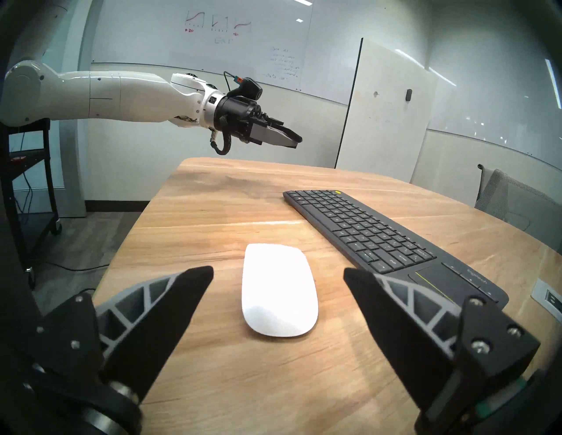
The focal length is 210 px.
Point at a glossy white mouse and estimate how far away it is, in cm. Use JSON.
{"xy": [278, 289], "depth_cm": 16.6}
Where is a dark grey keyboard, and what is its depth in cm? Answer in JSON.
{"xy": [380, 233], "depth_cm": 28.2}
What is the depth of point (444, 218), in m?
0.48
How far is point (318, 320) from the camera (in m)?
0.16
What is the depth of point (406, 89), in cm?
204.5
